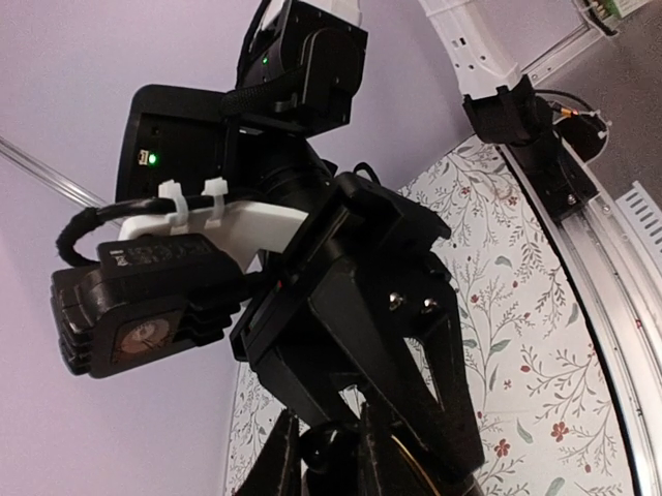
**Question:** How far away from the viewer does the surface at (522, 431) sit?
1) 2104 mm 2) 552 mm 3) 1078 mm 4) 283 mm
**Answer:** 4) 283 mm

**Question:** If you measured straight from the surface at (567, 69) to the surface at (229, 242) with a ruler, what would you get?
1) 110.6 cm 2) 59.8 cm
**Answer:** 2) 59.8 cm

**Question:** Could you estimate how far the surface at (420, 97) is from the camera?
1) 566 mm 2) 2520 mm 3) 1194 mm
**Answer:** 1) 566 mm

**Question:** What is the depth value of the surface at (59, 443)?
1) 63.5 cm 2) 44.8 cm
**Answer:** 2) 44.8 cm

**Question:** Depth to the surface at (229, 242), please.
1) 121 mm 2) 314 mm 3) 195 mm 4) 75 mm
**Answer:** 1) 121 mm

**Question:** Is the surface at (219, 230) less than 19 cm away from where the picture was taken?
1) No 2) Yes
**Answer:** 2) Yes

